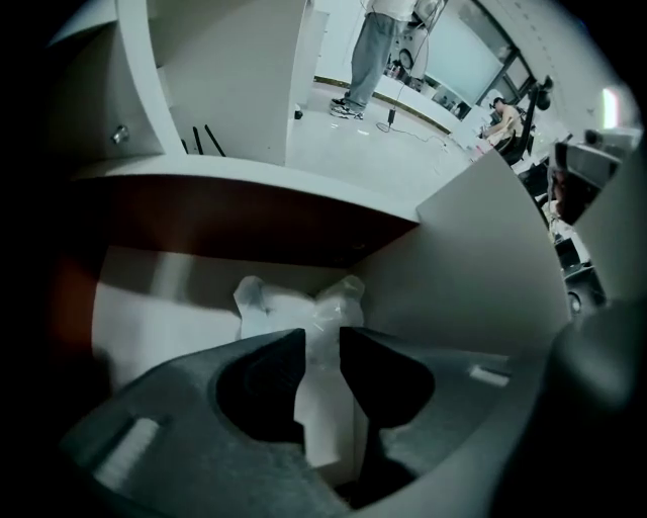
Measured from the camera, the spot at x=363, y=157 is 74 cm away.
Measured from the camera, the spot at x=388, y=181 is 72 cm away.
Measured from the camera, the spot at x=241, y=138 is 42 cm away.
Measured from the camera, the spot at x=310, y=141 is 69 cm away.
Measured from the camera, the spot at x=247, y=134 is 41 cm away.
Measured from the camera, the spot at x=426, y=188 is 80 cm away.
